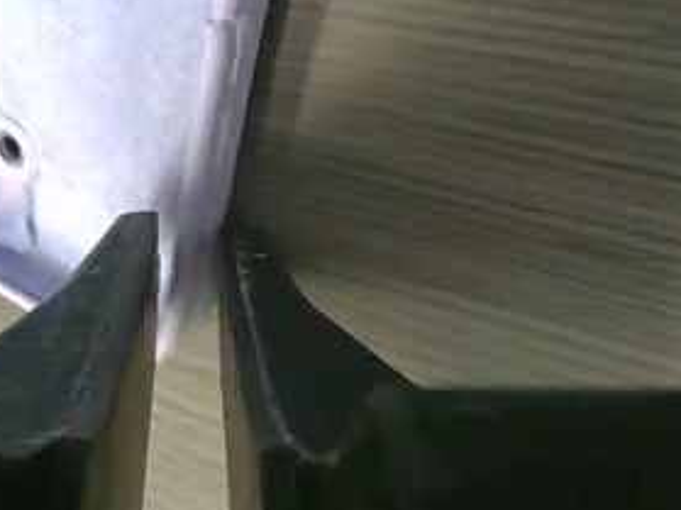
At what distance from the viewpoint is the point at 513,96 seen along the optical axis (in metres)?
0.122

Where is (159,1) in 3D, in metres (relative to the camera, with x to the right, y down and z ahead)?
(-0.026, -0.037, 0.135)

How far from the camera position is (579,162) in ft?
0.399

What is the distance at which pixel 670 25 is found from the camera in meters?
0.110

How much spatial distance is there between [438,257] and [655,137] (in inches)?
1.35

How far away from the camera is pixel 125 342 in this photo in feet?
0.318

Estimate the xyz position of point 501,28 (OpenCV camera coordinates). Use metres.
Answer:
(0.019, -0.028, 0.118)

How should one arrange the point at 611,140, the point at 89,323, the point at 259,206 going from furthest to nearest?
the point at 259,206, the point at 611,140, the point at 89,323

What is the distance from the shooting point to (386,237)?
0.140 m

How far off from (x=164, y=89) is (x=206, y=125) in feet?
0.039

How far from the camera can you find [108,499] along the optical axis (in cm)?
8.4

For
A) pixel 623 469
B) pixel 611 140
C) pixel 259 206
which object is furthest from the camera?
pixel 259 206

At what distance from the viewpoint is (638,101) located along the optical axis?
0.378 ft

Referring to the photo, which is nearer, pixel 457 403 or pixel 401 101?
pixel 457 403

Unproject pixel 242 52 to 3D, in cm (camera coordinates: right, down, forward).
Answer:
(-1.3, -2.8, 12.9)

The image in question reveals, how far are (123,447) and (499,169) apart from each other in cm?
6.0

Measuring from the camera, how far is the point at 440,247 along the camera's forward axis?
136 millimetres

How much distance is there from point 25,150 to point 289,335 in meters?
0.082

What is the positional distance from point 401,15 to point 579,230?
3.5 centimetres

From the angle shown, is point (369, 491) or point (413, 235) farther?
point (413, 235)

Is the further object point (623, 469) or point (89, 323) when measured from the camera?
point (89, 323)

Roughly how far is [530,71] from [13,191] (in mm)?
94

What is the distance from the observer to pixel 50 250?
166 mm
